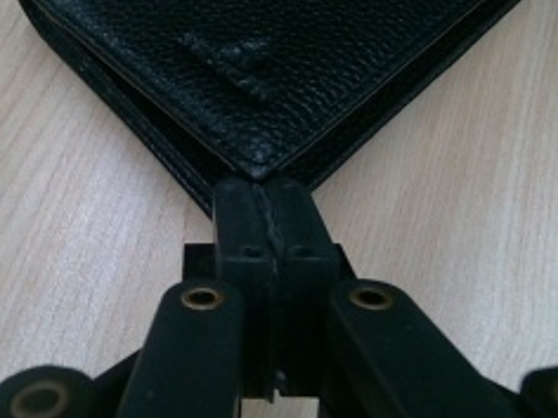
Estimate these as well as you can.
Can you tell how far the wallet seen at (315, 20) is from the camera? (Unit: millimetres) 118 mm.
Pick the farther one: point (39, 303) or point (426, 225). Point (426, 225).
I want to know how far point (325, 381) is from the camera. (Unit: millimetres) 80 mm.
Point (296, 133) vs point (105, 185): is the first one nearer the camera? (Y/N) Y.
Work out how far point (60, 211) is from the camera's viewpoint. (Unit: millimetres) 128 mm.
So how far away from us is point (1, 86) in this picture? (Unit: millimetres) 133 mm.
